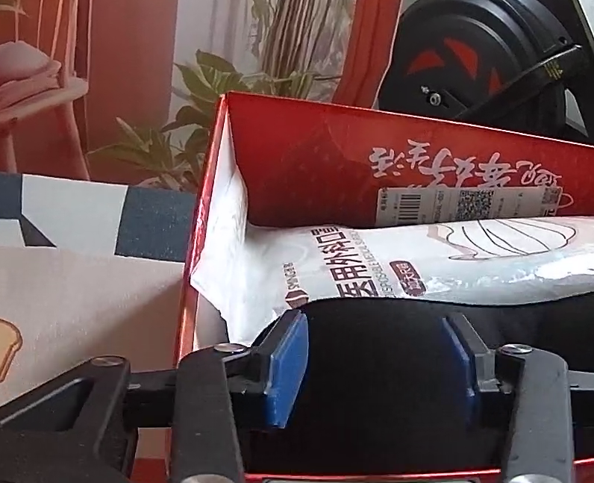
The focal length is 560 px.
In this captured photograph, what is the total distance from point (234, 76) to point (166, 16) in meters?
0.14

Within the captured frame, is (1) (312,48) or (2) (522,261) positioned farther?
(1) (312,48)

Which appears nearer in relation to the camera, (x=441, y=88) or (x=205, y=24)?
(x=205, y=24)

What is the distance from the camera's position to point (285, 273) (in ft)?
0.85

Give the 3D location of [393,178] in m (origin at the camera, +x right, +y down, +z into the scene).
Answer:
(0.060, -0.040, 0.345)

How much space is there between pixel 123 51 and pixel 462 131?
478 millimetres

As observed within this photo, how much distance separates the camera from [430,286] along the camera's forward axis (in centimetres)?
23.0

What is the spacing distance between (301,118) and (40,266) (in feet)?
0.68

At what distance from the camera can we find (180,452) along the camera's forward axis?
0.07 metres

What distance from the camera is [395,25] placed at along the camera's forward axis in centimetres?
85.8

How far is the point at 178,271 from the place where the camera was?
1.243ft

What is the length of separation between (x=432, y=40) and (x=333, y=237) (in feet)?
3.10

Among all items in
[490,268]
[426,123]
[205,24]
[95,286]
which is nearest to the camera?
[490,268]

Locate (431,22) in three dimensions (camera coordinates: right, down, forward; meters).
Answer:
(0.277, -0.459, 1.084)

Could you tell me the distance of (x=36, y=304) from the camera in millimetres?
334

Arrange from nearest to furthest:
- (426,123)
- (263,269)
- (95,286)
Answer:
(263,269)
(426,123)
(95,286)

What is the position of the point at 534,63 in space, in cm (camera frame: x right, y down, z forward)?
(43.3, -32.5, 91.9)

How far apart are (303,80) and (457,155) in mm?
535

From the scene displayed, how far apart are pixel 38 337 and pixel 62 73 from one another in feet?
1.35

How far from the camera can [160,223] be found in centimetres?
41.8

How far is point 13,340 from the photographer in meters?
0.31

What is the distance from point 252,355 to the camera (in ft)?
0.36

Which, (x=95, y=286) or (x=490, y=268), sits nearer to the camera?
(x=490, y=268)
